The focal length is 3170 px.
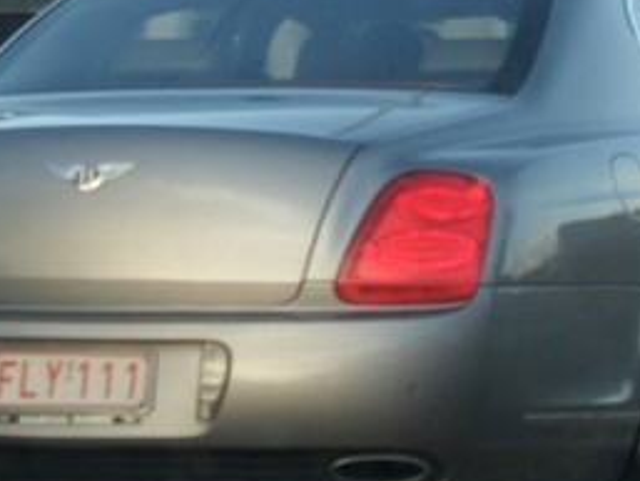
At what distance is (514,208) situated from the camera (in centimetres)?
645

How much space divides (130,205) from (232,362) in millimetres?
414

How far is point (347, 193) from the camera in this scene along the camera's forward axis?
21.0 feet

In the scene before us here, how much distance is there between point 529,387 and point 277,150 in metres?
0.70

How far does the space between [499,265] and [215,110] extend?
0.76m

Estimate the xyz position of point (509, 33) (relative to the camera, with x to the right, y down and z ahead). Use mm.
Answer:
(429, -469, 7171)

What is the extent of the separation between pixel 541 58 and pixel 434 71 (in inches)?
9.5

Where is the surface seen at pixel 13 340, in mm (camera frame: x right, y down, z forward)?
(-615, 200, 6432)

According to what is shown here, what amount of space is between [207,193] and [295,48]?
0.92 metres

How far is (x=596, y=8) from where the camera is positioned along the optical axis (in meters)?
7.34

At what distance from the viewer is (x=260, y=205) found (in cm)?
638

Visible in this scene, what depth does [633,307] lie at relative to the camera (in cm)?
677

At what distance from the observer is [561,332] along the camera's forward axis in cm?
652

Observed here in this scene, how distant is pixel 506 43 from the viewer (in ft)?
23.4

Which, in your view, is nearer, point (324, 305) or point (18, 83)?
point (324, 305)

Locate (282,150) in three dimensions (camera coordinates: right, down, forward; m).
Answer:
(-0.08, -0.18, 6.46)

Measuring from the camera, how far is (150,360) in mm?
6320

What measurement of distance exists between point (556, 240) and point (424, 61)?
0.76 m

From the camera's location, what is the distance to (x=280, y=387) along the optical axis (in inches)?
245
